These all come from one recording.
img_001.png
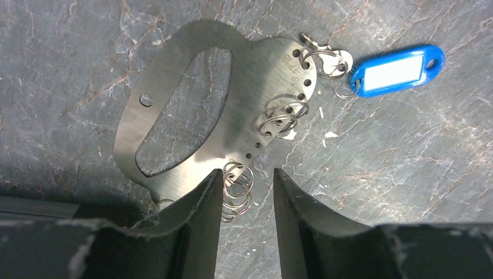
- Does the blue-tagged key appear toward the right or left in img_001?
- Right.
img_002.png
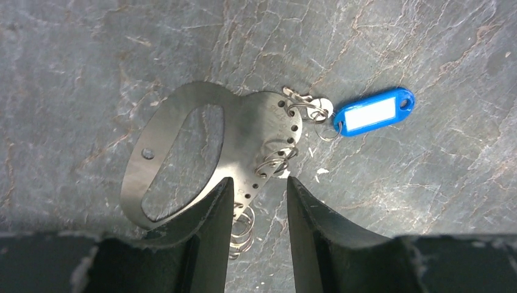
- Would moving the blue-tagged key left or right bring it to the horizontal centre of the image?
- Left.
